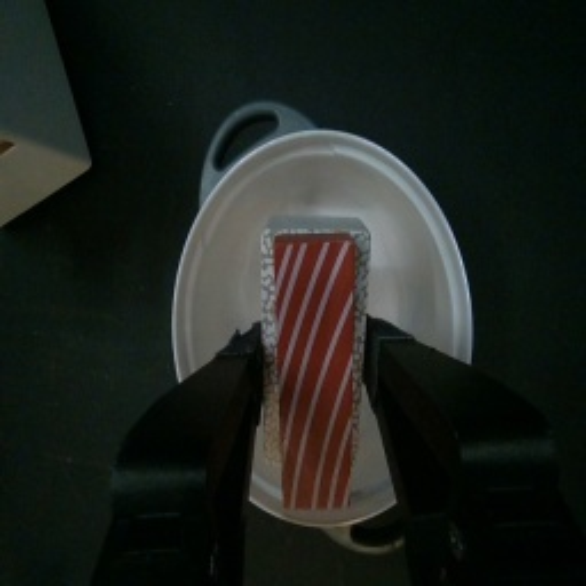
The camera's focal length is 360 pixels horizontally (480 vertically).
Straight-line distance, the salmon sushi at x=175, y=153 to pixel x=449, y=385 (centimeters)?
no salmon sushi visible
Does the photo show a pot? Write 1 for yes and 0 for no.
1
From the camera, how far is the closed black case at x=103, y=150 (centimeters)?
no closed black case visible
